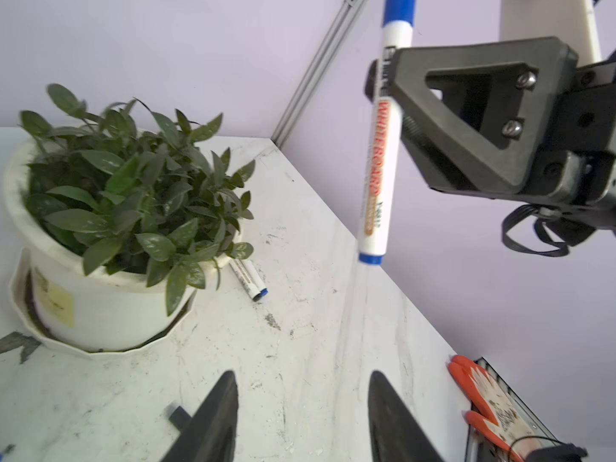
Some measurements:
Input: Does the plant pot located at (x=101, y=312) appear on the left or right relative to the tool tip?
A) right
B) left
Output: B
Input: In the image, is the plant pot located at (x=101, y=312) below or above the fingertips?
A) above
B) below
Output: A
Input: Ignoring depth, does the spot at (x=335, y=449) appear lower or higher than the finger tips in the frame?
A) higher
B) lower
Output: B
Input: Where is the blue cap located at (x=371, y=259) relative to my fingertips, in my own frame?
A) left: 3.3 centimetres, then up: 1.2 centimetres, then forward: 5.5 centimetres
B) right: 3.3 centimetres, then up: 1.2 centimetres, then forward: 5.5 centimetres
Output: B
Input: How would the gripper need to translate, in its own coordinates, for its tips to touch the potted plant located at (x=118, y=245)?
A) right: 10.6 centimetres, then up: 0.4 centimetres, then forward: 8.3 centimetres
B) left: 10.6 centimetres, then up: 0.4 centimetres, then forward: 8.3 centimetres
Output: B
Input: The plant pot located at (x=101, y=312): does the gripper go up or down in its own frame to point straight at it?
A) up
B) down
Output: B
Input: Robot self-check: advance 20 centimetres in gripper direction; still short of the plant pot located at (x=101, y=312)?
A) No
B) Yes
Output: A
